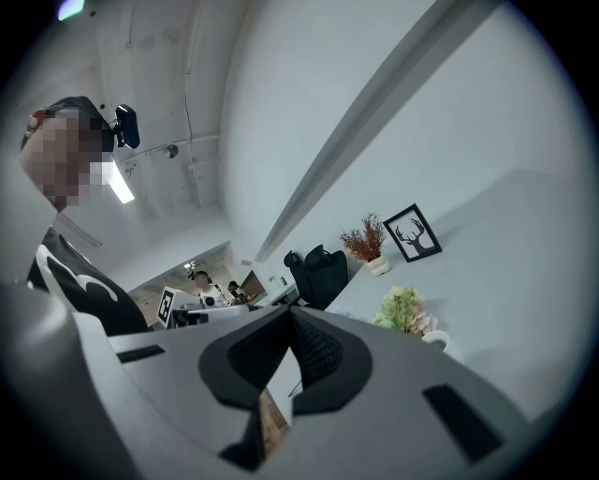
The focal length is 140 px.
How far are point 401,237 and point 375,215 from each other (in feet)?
1.247

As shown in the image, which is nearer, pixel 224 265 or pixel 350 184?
pixel 350 184

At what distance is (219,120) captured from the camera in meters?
1.411

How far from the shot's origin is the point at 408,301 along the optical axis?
22.9cm

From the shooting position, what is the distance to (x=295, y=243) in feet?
5.341

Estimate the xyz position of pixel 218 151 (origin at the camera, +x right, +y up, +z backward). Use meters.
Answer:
(-1.168, 1.354, -1.827)

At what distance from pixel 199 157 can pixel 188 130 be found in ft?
1.767

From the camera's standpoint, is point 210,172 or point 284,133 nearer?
point 284,133

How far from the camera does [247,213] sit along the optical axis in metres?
1.932

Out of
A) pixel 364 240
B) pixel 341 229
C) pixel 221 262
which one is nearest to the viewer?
pixel 364 240

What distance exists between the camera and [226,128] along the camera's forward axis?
138.5 cm

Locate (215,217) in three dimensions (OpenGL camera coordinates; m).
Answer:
(-1.680, 0.454, -2.788)

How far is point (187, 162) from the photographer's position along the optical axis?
5.878 feet

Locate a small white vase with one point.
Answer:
(438,338)

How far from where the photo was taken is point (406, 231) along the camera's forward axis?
1.477ft

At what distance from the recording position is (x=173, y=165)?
1657 mm

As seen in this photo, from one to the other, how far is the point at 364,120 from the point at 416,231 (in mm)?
660

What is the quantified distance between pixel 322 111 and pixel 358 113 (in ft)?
0.662
